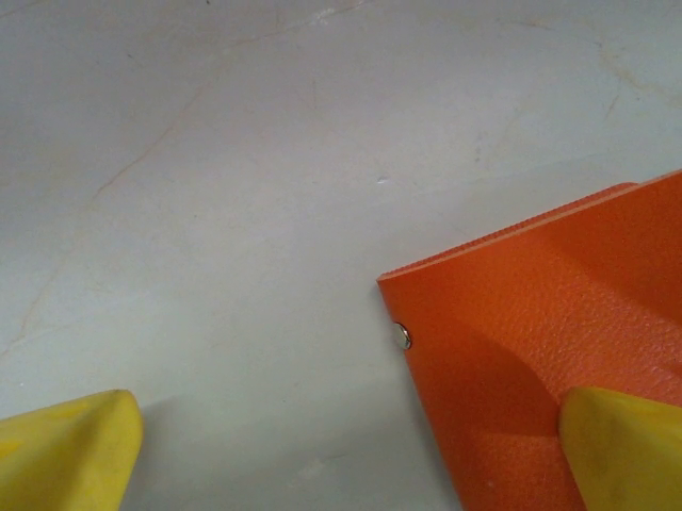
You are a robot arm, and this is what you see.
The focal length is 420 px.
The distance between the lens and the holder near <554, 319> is 0.091 m.
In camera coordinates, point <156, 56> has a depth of 0.101 m.
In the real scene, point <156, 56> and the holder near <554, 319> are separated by 0.112 m, point to point.
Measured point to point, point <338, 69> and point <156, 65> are 0.045 m apart.
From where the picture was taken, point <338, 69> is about 0.102 m away.
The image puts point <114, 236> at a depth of 0.103 m.
